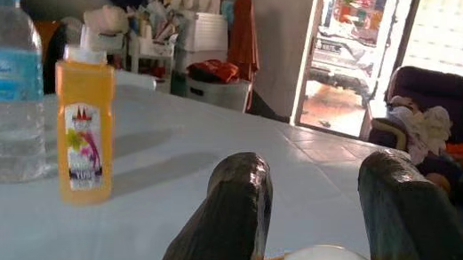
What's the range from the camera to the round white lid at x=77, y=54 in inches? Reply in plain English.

14 inches or so.

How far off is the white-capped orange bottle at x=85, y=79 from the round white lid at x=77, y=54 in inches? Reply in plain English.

Estimated: 1 inch.

